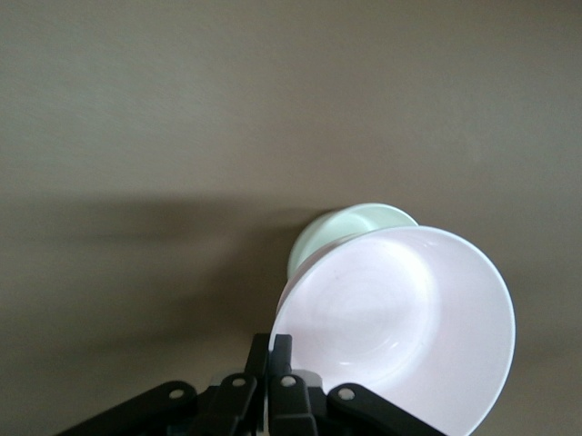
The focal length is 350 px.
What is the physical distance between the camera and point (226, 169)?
9.96 inches

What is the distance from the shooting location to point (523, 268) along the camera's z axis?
1.261ft

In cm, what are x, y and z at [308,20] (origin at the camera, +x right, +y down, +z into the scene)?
(1.1, -14.6, 25.3)

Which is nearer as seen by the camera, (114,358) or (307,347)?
(307,347)

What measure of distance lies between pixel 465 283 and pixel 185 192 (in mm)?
184

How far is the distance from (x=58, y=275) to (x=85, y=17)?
6.32 inches

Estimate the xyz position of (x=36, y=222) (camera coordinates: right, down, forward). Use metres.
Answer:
(-0.161, 0.000, 0.218)

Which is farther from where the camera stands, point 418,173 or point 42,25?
point 418,173

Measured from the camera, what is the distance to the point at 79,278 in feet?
0.763

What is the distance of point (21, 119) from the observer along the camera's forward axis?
20.6cm

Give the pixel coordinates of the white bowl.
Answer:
(341, 232)

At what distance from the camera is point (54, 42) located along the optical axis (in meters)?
0.204

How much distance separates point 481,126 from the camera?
1.074 feet

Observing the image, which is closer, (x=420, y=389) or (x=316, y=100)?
(x=420, y=389)

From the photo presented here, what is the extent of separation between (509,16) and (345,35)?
16.9 centimetres

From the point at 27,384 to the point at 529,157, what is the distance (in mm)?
470

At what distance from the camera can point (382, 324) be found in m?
0.197

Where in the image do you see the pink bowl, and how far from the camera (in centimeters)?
(396,331), 19.8 centimeters

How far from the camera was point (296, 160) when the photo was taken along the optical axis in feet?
0.886
